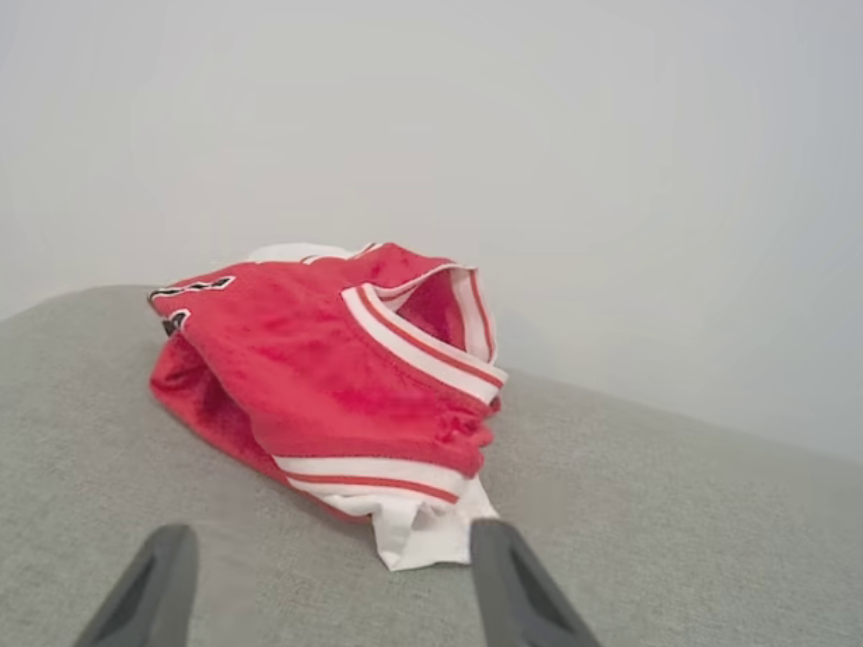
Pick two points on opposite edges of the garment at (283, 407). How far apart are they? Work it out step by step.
Real size ≈ 16.9 cm
Edges: (166, 407), (499, 407)
Size in pixels = 499 - 166 = 333 px
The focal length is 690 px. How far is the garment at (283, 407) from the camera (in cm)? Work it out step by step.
Distance from the camera = focal length × real size / size in pixels = 690 × 16.9 / 333 = 35.0 cm
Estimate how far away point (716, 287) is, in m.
0.63
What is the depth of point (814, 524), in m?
0.36
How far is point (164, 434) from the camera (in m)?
0.35
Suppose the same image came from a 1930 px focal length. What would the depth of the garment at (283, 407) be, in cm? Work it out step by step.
Distance from the camera = focal length × real size / size in pixels = 1930 × 16.9 / 333 = 97.9 cm
